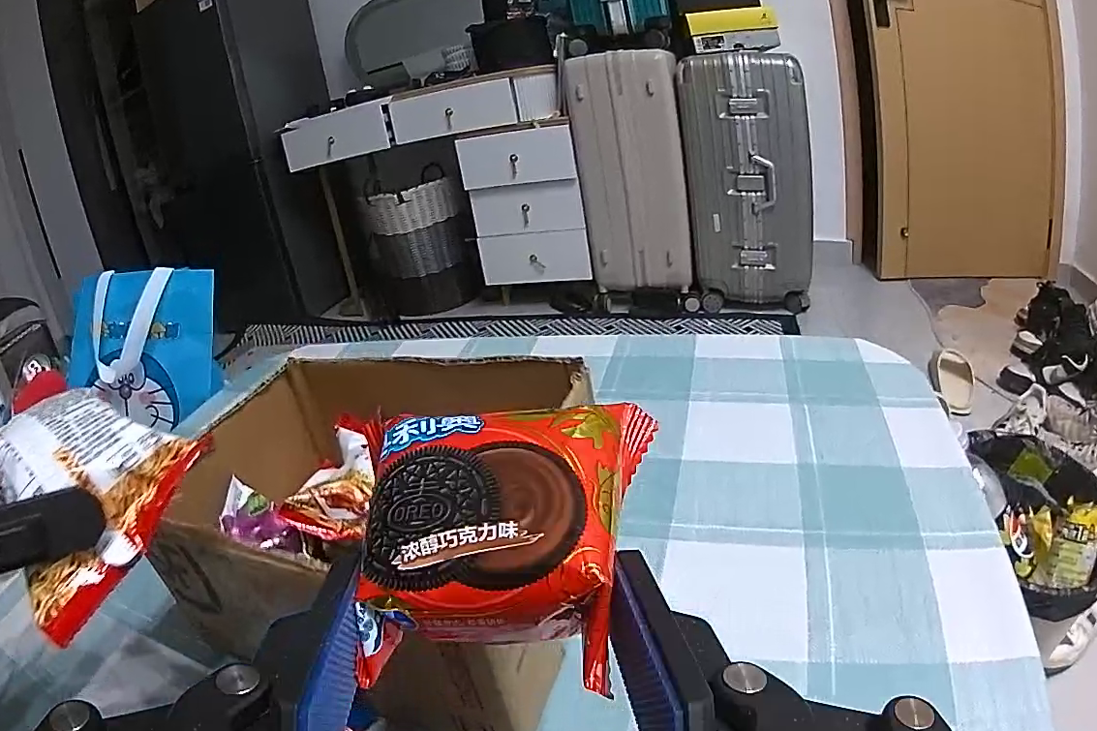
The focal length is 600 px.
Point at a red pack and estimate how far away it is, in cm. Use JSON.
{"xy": [490, 538], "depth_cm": 10.9}
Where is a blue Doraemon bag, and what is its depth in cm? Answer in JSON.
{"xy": [140, 347], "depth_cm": 65.2}
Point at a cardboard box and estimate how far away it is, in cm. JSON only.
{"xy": [485, 696], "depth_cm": 20.9}
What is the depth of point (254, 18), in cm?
180.0
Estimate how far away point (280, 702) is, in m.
0.071
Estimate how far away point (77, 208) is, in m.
2.550
